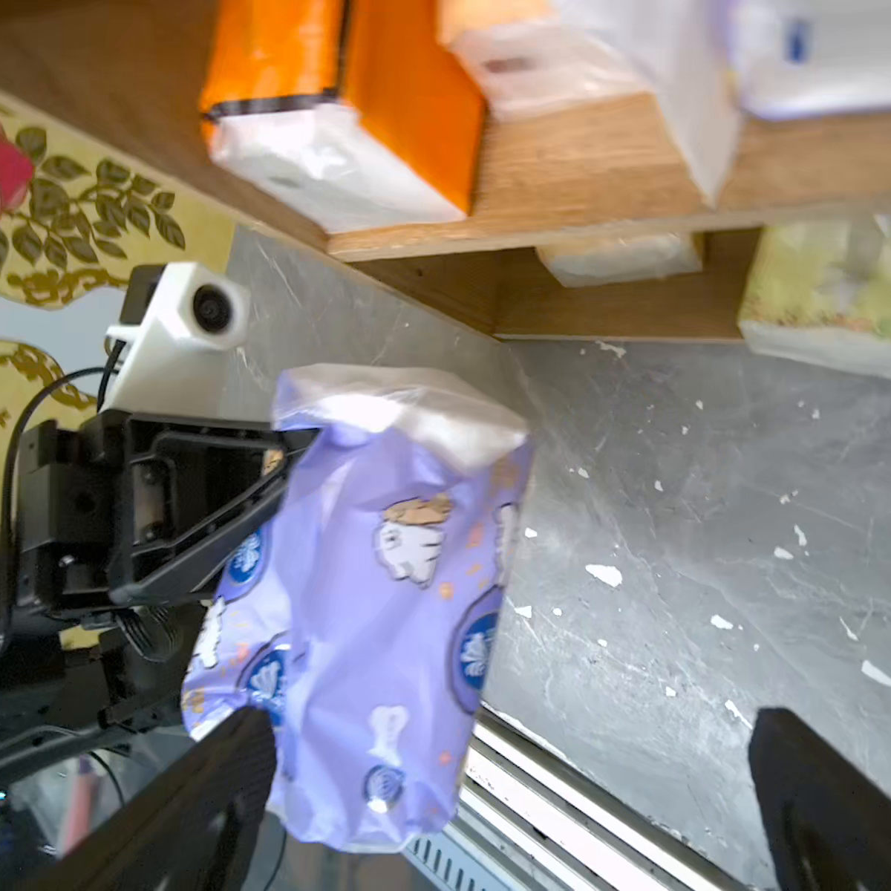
Question: Estimate the vertical offset, in the tool frame, from the end-effector axis to the orange pack at 304,57.
Answer: Looking through the wrist camera, the vertical separation between the gripper's forward line and the orange pack at 304,57 is 12.0 cm up.

Question: You're trying to reach the orange pack at 304,57. Move left or right?
Answer: In the photo, the orange pack at 304,57 is found to the left of the gripper.

Question: Tell me the distance from the viewpoint to the orange pack at 304,57.
Answer: The orange pack at 304,57 is at a depth of 15.5 cm.

